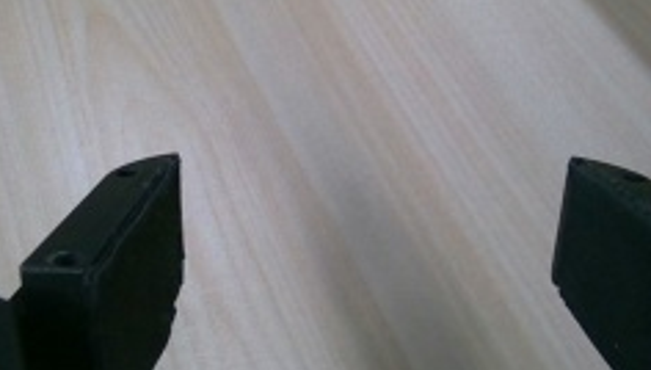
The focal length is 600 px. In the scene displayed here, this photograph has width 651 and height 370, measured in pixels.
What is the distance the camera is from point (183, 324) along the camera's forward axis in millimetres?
160

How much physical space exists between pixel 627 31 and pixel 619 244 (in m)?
0.101

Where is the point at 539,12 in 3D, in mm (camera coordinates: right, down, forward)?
(60, -49, 167)

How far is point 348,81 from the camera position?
6.73 inches

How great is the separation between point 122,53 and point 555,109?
0.425 feet

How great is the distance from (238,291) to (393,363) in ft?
0.143

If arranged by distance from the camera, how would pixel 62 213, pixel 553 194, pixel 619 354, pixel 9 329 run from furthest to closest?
1. pixel 62 213
2. pixel 553 194
3. pixel 619 354
4. pixel 9 329

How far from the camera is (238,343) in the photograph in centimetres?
15.6

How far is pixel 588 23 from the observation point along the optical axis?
0.164 meters

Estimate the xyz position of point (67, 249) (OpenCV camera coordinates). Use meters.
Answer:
(-0.031, 0.008, 0.071)

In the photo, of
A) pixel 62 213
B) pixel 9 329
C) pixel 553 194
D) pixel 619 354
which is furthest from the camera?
pixel 62 213

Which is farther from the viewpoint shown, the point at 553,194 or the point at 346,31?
the point at 346,31

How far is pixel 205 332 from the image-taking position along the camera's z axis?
0.159m

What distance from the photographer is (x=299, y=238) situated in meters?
0.161

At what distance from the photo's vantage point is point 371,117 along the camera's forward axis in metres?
0.167

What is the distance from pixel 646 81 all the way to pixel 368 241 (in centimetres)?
8.4

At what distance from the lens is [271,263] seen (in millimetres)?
161

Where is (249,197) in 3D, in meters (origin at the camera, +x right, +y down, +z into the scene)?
(-0.021, 0.003, 0.166)

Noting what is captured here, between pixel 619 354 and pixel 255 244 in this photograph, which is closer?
pixel 619 354

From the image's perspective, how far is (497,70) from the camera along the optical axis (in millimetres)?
165

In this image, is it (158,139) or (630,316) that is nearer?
(630,316)

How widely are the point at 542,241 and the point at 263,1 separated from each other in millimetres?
107
